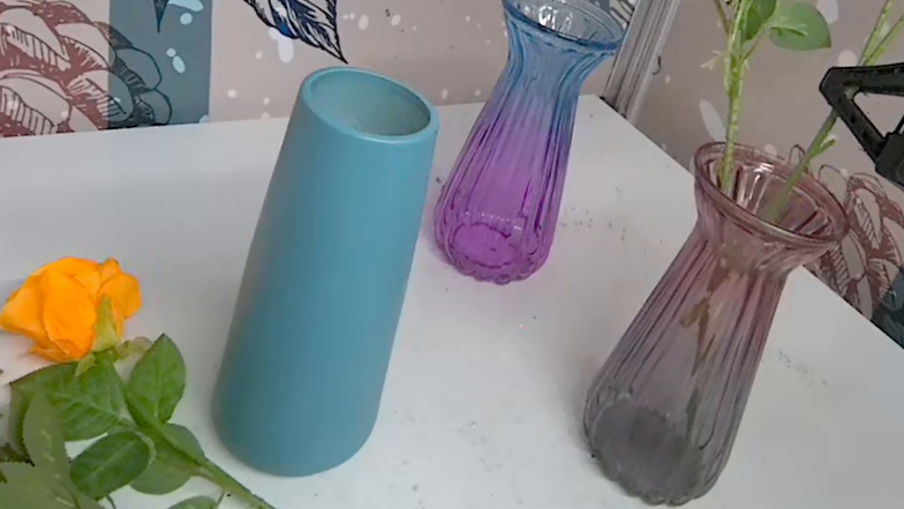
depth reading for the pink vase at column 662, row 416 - 19.6 inches.
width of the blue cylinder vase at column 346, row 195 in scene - 3.3 inches.
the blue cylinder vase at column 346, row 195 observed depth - 15.0 inches.
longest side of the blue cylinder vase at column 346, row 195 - 8.7 inches.
